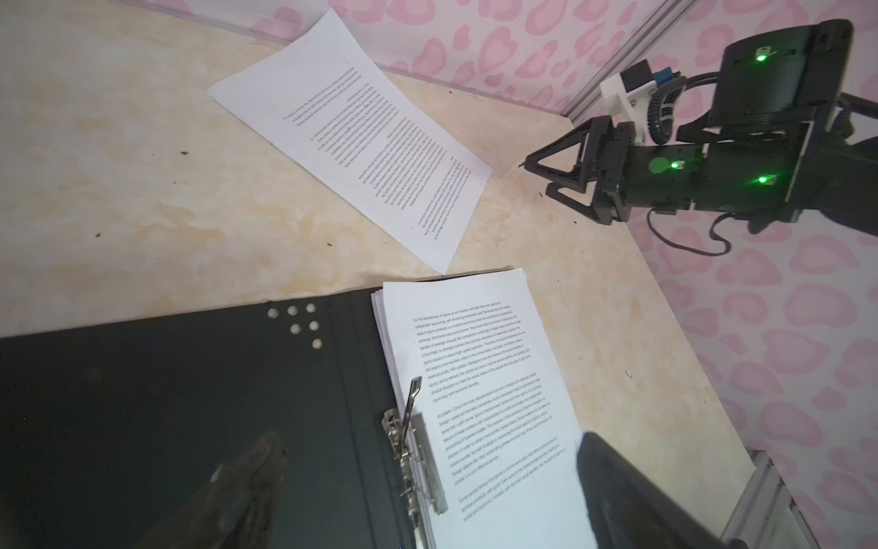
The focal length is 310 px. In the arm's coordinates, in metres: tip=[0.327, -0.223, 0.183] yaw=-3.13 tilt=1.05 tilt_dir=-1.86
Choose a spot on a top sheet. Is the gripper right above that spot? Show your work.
Top sheet: at (315, 98)
Spot straight below the gripper: (316, 456)
Offset right in the picture ≈ -0.059 m
Offset up in the picture ≈ 0.349 m
Picture right, in the arm's axes = (cos(yaw), sin(yaw)) = (cos(-3.13), sin(-3.13)) = (-1.000, -0.012)
Picture up, in the arm's axes = (-sin(yaw), cos(yaw)) = (0.012, -1.000)
Move = offset right · picture right + offset up · picture up = -0.059 · (-1.000, -0.012) + 0.349 · (0.012, -1.000) = (0.063, -0.348) m
New position = tip + move = (0.327, -0.223) + (0.063, -0.348) = (0.390, -0.571) m
Length of the move = √(0.063² + (-0.348)²) = 0.354 m
Lined up (within 0.02 m)? 0.354 ≥ 0.02, so no
